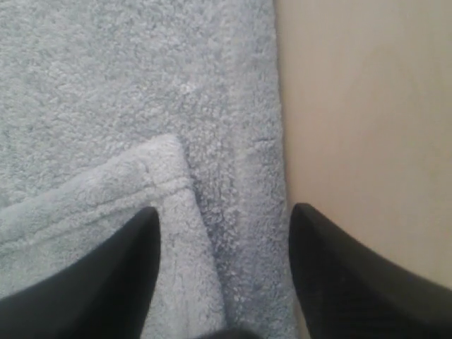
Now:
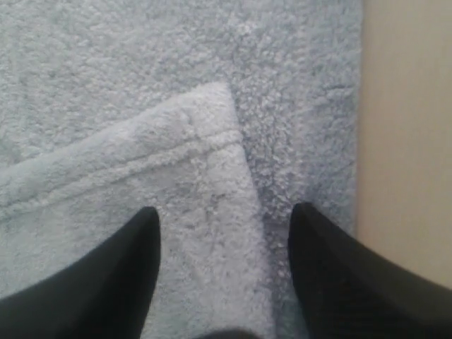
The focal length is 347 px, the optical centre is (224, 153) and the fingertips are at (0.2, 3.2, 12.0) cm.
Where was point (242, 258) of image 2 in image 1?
[195, 288]
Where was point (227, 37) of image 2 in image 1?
[173, 95]
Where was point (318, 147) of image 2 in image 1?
[253, 190]
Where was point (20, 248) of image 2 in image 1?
[14, 282]
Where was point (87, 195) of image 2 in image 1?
[67, 236]
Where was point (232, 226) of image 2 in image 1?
[186, 261]
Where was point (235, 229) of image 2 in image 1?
[189, 263]
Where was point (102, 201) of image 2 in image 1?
[79, 240]
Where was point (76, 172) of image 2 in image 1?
[55, 216]
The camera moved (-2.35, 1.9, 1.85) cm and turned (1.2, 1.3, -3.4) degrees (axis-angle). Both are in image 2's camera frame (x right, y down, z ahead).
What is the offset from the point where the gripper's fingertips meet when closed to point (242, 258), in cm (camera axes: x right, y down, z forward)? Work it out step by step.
Same point in image 1: (195, 288)
Lens distortion: small
Without the rotation = (195, 288) rotated by (-1.2, -1.3, 3.4) degrees = (179, 295)
Disparity in x = 179 - 242 = -63 px
Pixels from centre = 179 - 224 = -45 px
Depth = (focal length * move right - pixels from centre * move ahead) / disparity = (347 * (-2.35) - (-45) * 1.85) / (-63) = (-815.45 - (-83.25)) / (-63) = -732.2 / (-63) = 11.6 cm
Right of the camera = (x - centre x) * depth / focal length = (242 - 224) * 11.6 / 347 = 0.6 cm
Down from the camera = (y - centre y) * depth / focal length = (258 - 153) * 11.6 / 347 = 3.5 cm
Offset = (right, down, depth) - fingertips = (0.6, 3.5, 11.6) - (0.2, 3.2, 12.0) = (0.4, 0.3, -0.4) cm
If I closed now, would that point be between the fingertips? yes
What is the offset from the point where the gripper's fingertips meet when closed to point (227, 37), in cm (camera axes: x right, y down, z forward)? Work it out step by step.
Same point in image 1: (173, 95)
Lens distortion: small
Without the rotation = (173, 95) rotated by (-1.2, -1.3, 3.4) degrees = (168, 99)
Disparity in y = 99 - 37 = 62 px
Pixels from centre = 99 - 153 = -54 px
Depth = (focal length * move down - pixels from centre * move ahead) / disparity = (347 * 1.9 - (-54) * 1.85) / 62 = (659.3 - (-99.9)) / 62 = 759.2 / 62 = 12.2 cm
Right of the camera = (x - centre x) * depth / focal length = (227 - 224) * 12.2 / 347 = 0.1 cm
Down from the camera = (y - centre y) * depth / focal length = (37 - 153) * 12.2 / 347 = -4.1 cm
Offset = (right, down, depth) - fingertips = (0.1, -4.1, 12.2) - (0.2, 3.2, 12.0) = (-0.1, -7.3, 0.2) cm
If I closed now, would that point be between the fingertips? no
